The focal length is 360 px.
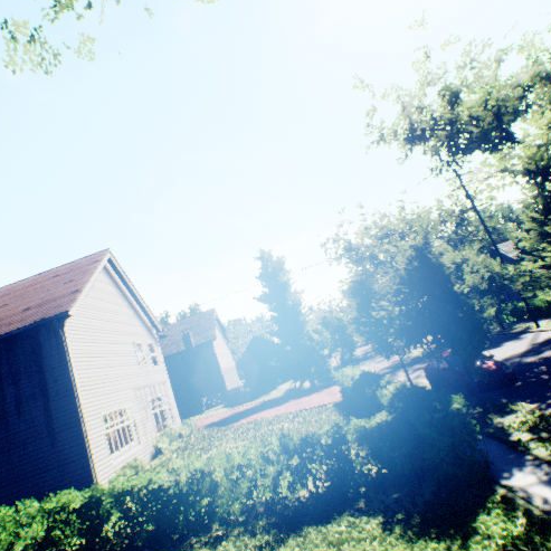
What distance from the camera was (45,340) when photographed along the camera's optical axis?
1383 centimetres

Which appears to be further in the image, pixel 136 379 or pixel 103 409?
pixel 136 379

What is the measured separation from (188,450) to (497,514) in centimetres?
1335

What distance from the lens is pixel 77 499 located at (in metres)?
8.96

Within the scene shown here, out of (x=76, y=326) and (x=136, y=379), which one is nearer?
(x=76, y=326)

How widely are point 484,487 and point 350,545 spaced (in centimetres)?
326

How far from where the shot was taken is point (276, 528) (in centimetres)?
783

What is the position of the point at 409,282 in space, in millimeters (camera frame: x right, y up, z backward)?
(4623, -241, -12624)

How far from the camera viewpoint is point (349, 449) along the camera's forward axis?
892 centimetres

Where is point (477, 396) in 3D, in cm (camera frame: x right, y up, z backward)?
(655, -394, -1192)

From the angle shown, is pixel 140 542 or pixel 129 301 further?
pixel 129 301

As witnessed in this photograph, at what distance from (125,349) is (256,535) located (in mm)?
13426

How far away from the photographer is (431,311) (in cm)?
1199

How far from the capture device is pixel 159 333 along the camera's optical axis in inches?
965

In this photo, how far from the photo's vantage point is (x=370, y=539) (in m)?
6.68

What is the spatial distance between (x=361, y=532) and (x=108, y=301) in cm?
1608

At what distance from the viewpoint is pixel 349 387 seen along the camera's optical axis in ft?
56.5

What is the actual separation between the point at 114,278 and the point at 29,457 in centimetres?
992

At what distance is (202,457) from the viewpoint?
15348mm

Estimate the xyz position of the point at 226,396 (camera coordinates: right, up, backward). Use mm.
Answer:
(-5218, -12616, -37100)

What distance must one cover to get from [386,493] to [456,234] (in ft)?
116

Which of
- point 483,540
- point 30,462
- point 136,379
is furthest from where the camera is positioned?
point 136,379

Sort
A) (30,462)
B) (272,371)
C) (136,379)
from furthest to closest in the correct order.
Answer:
(272,371)
(136,379)
(30,462)
